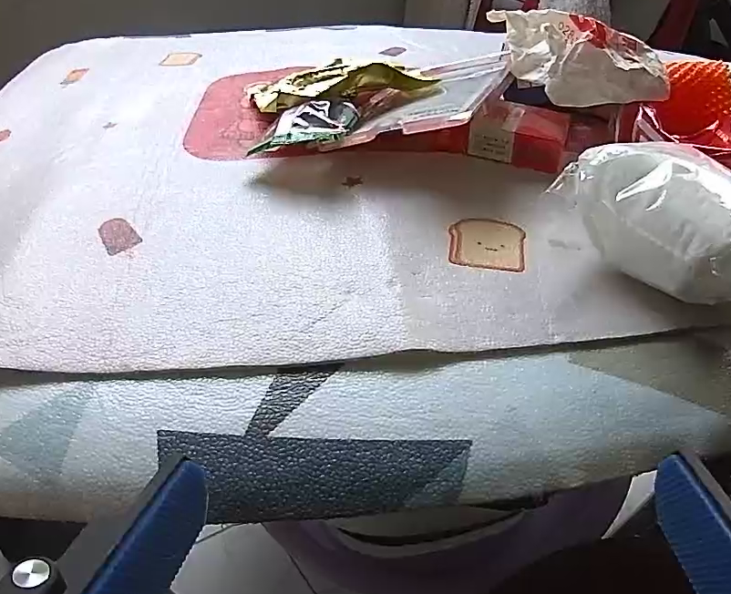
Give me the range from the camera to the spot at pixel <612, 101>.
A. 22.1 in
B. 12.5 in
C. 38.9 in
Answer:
B
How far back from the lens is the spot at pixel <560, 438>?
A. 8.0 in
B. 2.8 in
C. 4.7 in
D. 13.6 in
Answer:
A
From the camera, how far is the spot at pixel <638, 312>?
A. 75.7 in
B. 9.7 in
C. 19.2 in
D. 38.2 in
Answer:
B
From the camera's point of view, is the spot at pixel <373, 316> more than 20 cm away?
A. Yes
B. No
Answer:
A
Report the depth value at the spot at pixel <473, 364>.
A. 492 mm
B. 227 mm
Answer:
B
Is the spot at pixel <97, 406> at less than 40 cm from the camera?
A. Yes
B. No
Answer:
A
